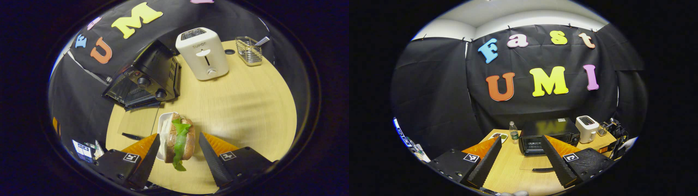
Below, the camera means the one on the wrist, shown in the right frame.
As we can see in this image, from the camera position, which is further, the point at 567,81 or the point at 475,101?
the point at 475,101

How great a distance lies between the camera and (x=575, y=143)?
0.335m

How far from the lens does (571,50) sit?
0.638m

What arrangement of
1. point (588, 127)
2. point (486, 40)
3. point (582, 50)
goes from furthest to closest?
point (486, 40) → point (582, 50) → point (588, 127)

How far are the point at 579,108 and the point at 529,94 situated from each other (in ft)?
1.653

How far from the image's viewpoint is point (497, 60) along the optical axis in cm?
75.7

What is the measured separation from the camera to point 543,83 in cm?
75.0

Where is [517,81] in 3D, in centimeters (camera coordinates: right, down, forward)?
(-4.8, -18.9, 77.1)

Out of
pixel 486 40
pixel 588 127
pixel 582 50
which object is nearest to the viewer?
pixel 588 127

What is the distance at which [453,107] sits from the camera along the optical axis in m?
0.625

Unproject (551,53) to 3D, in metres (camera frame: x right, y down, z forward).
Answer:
(0.273, -0.497, 0.684)

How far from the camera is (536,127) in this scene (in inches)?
18.70

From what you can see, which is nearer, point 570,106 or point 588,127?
point 588,127

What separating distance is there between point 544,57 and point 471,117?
996 millimetres

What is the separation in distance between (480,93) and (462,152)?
33.29 inches

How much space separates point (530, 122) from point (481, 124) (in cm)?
64.6

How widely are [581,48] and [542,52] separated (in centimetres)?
43.6

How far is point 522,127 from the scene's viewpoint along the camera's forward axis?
2.629 ft

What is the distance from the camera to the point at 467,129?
72.6 centimetres

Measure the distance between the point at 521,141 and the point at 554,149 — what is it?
0.351 meters

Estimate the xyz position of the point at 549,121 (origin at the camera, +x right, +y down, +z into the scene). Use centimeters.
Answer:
(17.0, 15.9, 51.5)

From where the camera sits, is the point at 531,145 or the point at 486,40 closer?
the point at 531,145

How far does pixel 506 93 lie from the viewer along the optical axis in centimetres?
79.4
